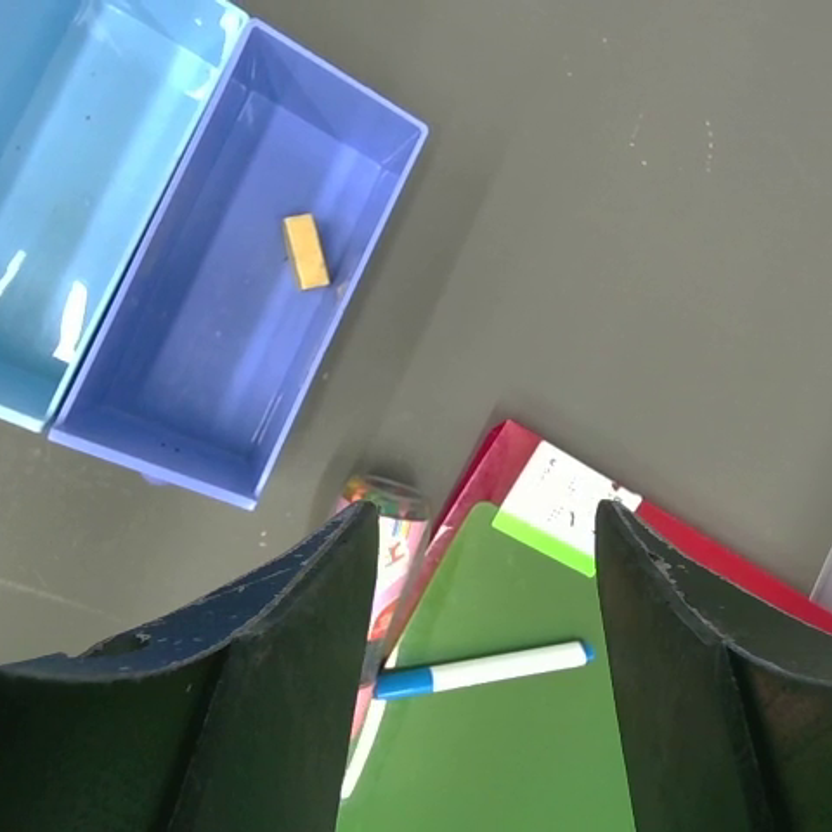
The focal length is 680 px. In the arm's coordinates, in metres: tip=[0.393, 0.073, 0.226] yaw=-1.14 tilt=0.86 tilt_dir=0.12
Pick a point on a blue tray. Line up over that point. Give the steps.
Blue tray: at (208, 351)
Spot straight below the gripper: (351, 436)
Offset right in the image ≈ -0.065 m
Offset up in the image ≈ 0.042 m
Image right, in the arm's axes = (cos(yaw), sin(yaw)) = (cos(-1.14), sin(-1.14)) = (0.418, -0.909)
Image up, in the arm's axes = (-sin(yaw), cos(yaw)) = (0.909, 0.418)
Move = offset right × image right + offset up × image up = -0.065 × (0.418, -0.909) + 0.042 × (0.909, 0.418) = (0.011, 0.077) m
New position = tip + move = (0.393, 0.073) + (0.011, 0.077) = (0.404, 0.150) m
Distance to move = √(0.011² + 0.077²) = 0.078 m
Lined up before the move (within 0.02 m)? 0.078 ≥ 0.02, so no
